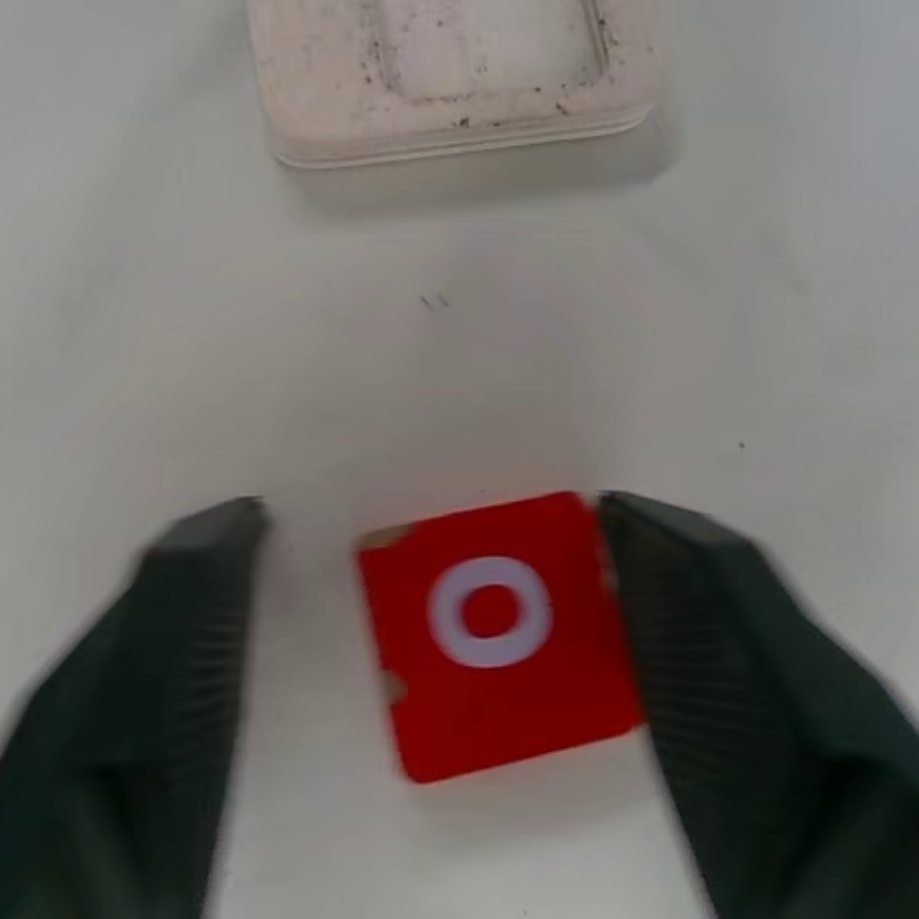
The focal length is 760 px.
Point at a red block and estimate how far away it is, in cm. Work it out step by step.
Location: (494, 611)
Opposite edges: (471, 512), (526, 756)
Size in the image = sqrt((526 - 471)**2 + (756 - 512)**2) = 250 px
Real size ~ 3.3 cm
Depth = focal length * real size / size in the image = 760 * 3.3 / 250 = 10.0 cm
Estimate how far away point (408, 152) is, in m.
0.118
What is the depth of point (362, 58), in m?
0.113
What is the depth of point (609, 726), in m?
0.101
